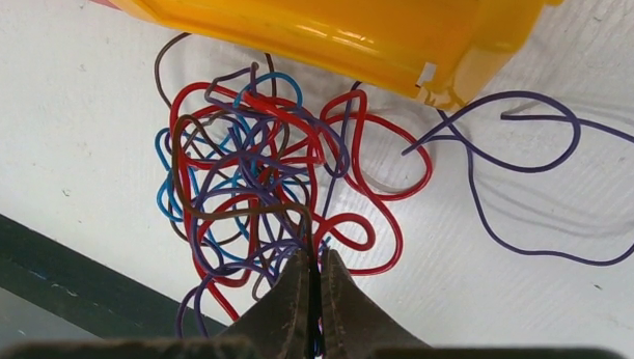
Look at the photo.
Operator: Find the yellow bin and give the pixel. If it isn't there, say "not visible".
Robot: (295, 12)
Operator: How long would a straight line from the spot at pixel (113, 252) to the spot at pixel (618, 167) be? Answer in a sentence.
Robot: From the spot at pixel (113, 252) to the spot at pixel (618, 167) it is 31.8 cm.
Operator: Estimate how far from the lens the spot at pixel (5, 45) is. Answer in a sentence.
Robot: By my estimate, the spot at pixel (5, 45) is 23.9 cm from the camera.
